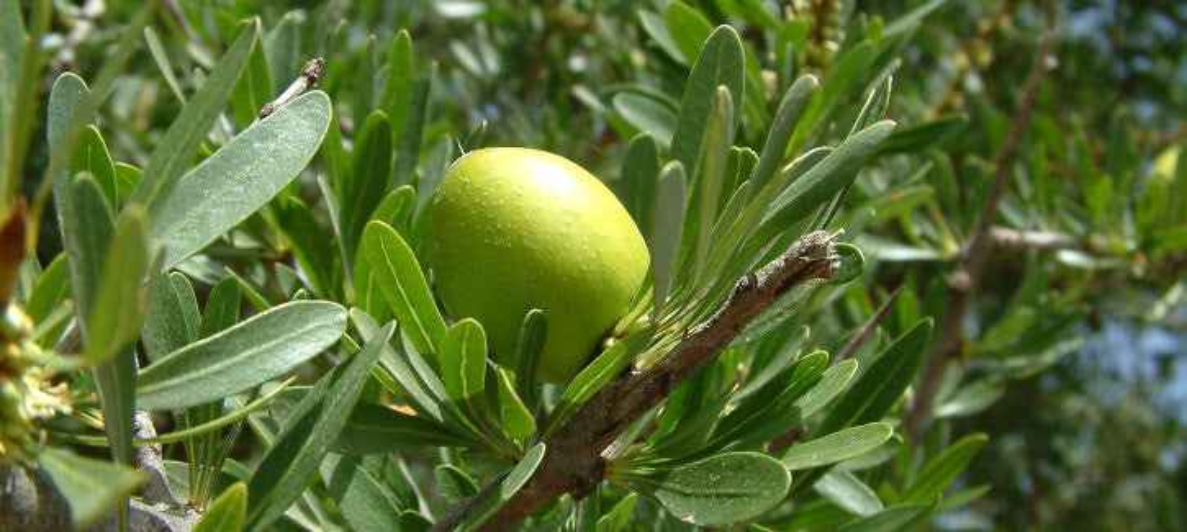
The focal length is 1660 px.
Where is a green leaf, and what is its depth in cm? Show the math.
Location: (85, 292)
Endpoints: (76, 177), (125, 462)
Apparent size = √((125 − 76)² + (462 − 177)²) = 289 px
Real size ≈ 3.1 cm
Depth = focal length × real size ÷ apparent size = 1660 × 3.1 ÷ 289 = 17.8 cm
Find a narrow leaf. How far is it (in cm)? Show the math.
Location: (241, 356)
Endpoints: (138, 398), (344, 313)
Apparent size = √((344 − 138)² + (398 − 313)²) = 223 px
Real size ≈ 2.7 cm
Depth = focal length × real size ÷ apparent size = 1660 × 2.7 ÷ 223 = 20.1 cm
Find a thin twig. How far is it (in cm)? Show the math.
Location: (870, 326)
Endpoints: (840, 360), (902, 285)
Apparent size = √((902 − 840)² + (360 − 285)²) = 97 px
Real size ≈ 1.6 cm
Depth = focal length × real size ÷ apparent size = 1660 × 1.6 ÷ 97 = 27.4 cm
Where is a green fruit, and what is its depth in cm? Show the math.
Location: (534, 252)
Endpoints: (452, 166), (608, 333)
Apparent size = √((608 − 452)² + (333 − 166)²) = 229 px
Real size ≈ 3.1 cm
Depth = focal length × real size ÷ apparent size = 1660 × 3.1 ÷ 229 = 22.5 cm
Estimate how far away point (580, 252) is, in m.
0.22
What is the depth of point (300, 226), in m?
0.28
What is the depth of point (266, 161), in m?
0.21
